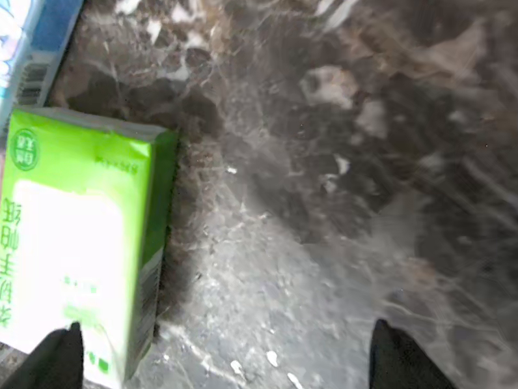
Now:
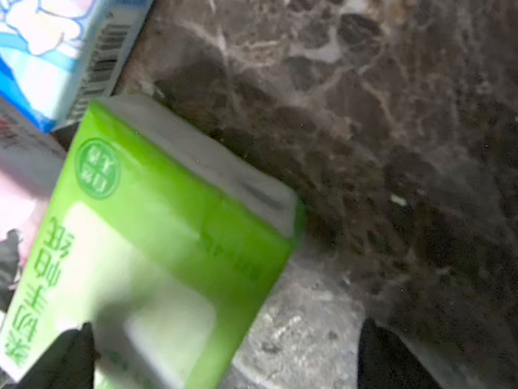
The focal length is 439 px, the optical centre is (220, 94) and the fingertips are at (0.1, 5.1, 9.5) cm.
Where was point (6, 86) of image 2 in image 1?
out of view
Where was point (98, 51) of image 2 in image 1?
[23, 82]
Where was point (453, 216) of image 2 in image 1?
[265, 176]
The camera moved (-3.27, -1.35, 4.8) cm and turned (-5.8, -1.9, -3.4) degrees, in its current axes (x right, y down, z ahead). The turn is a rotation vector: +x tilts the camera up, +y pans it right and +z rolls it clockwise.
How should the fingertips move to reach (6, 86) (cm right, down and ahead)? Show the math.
Same point in image 1: out of view, so can't triangulate
Depth: about 10.3 cm
Right of the camera = (x - centre x) * depth / focal length = (6 - 220) * 10.3 / 439 = -5.0 cm
Down from the camera = (y - centre y) * depth / focal length = (86 - 94) * 10.3 / 439 = -0.2 cm
From the fingertips = (right, down, depth) - fingertips = (-5.0, -0.2, 10.3) - (0.1, 5.1, 9.5) = (-5.1, -5.3, 0.8) cm
Between the fingers? no
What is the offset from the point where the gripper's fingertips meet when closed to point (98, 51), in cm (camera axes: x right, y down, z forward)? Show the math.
Same point in image 1: (23, 82)
Lens distortion: small
With the camera's turn undone = (23, 82) rotated by (5.8, 1.9, 3.4) degrees = (41, 27)
Shift in x = 41 - 98 = -57 px
Pixels from centre = 41 - 220 = -179 px
Depth = (focal length * move right - pixels from centre * move ahead) / shift = (439 * (-3.27) - (-179) * 4.8) / (-57) = (-1435.53 - (-859.2)) / (-57) = -576.33 / (-57) = 10.1 cm
Right of the camera = (x - centre x) * depth / focal length = (98 - 220) * 10.1 / 439 = -2.8 cm
Down from the camera = (y - centre y) * depth / focal length = (51 - 94) * 10.1 / 439 = -1.0 cm
From the fingertips = (right, down, depth) - fingertips = (-2.8, -1.0, 10.1) - (0.1, 5.1, 9.5) = (-2.9, -6.1, 0.6) cm
Between the fingers? no
